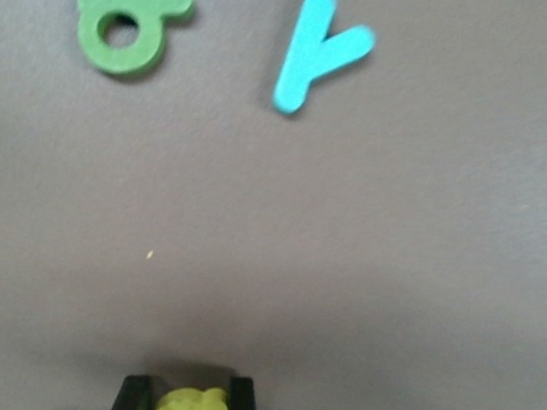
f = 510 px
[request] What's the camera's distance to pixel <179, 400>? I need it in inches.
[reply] 5.8 inches
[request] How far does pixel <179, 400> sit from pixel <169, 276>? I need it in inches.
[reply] 1.5 inches
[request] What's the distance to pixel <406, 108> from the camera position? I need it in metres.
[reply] 0.161 metres
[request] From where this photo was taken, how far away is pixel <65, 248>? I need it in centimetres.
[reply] 15.3 centimetres
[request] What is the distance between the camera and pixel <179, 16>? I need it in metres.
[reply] 0.148 metres
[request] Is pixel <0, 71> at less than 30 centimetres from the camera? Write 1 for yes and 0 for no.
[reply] 1
